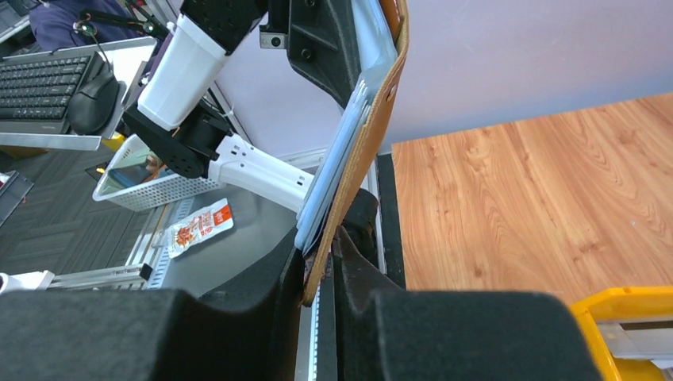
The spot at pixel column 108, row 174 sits 32 inches from the camera.
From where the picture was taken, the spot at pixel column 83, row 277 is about 30 inches away.
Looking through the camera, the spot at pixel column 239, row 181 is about 19 inches away.
